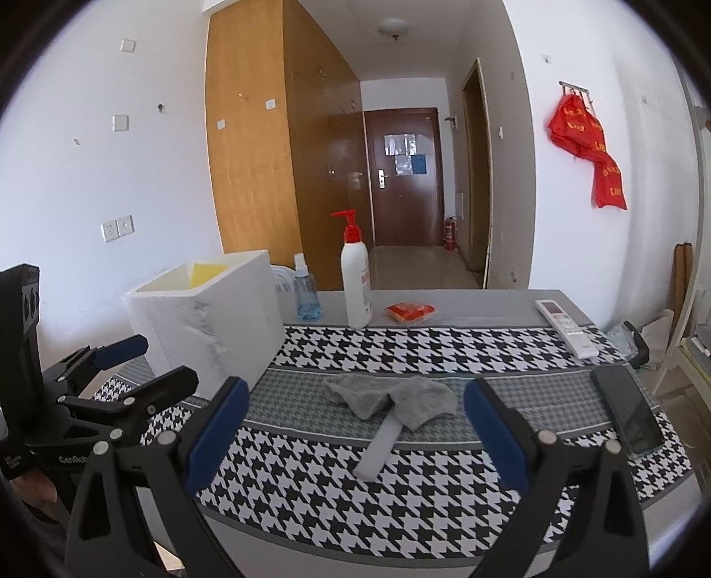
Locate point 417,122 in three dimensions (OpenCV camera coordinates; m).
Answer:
(0.849, -2.475, 3.100)

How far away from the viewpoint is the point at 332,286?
2095mm

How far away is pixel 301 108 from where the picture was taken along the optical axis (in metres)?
1.348

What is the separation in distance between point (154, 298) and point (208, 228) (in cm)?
148.2

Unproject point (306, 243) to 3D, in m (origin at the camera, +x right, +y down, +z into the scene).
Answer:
(-0.295, -0.356, 1.599)

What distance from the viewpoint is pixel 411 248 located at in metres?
3.725

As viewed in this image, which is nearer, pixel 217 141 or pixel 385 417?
pixel 385 417

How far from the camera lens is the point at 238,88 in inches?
45.21

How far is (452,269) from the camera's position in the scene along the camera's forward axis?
2.853 meters

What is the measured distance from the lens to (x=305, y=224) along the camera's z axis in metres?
1.564

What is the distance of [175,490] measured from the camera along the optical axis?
44mm

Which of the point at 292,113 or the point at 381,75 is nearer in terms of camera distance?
the point at 292,113

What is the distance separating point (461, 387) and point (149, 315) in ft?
1.341

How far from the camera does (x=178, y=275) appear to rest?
0.385 metres

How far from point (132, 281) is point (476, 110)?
119.83 inches

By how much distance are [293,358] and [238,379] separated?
318mm

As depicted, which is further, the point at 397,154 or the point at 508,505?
the point at 397,154
